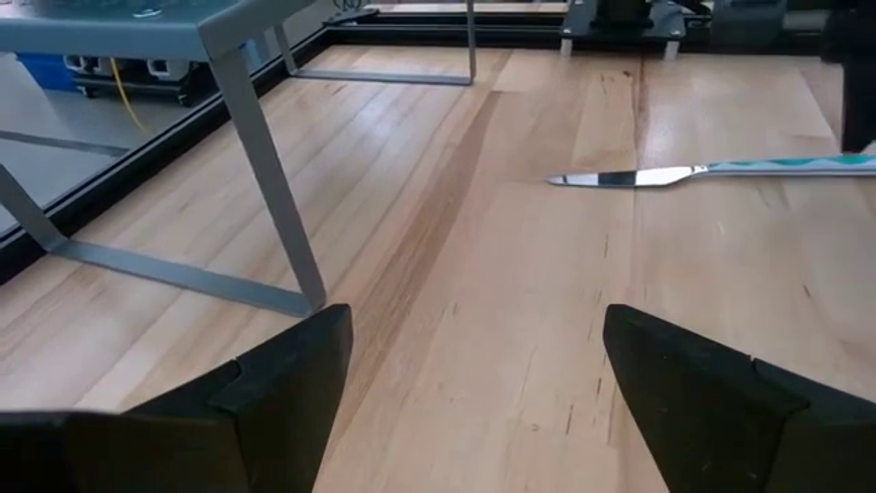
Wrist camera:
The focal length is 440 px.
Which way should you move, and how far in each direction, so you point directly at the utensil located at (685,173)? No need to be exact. 16 centimeters right, 0 centimeters up
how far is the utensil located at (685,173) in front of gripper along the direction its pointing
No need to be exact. 22 centimeters
